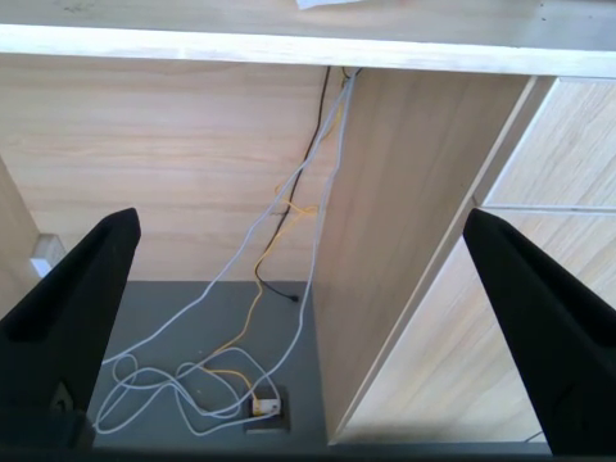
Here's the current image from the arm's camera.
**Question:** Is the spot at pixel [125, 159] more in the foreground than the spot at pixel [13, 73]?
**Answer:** No

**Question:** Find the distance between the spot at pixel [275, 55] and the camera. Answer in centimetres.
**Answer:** Roughly 23.0 centimetres

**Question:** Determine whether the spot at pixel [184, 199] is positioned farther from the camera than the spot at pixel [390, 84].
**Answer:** Yes

